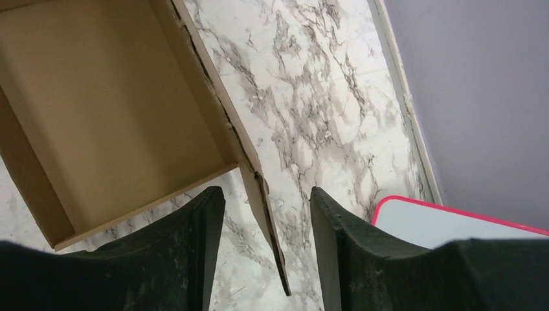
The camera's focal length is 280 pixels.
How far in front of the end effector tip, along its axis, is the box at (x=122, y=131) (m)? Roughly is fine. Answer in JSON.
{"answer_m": 0.15}
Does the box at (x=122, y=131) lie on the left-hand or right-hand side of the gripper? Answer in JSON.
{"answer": "left"}
